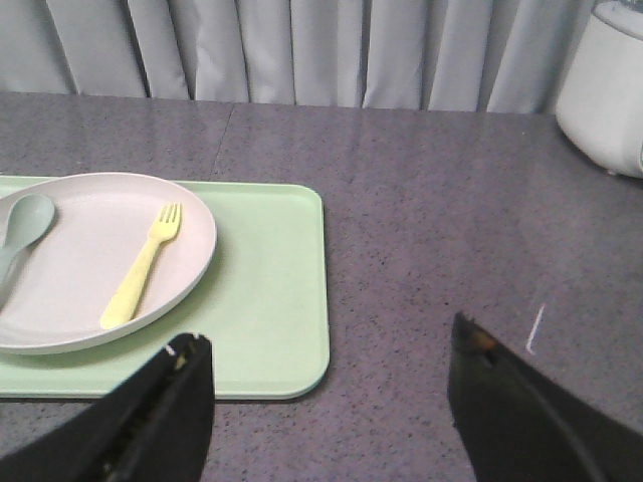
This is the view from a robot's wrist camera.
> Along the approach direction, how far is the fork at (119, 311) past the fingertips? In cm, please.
24.0 centimetres.
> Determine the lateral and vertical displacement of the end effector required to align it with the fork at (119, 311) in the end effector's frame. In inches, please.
Left by 6.3 inches, down by 4.9 inches.
